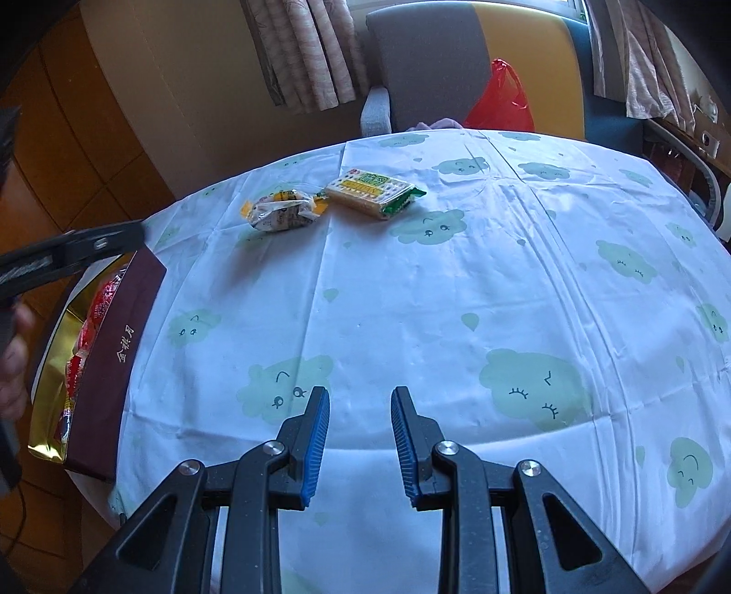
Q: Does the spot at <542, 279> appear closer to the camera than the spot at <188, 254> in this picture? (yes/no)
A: Yes
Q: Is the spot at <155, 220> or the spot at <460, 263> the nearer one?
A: I'd say the spot at <460, 263>.
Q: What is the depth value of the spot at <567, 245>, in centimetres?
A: Estimated at 17.8 cm.
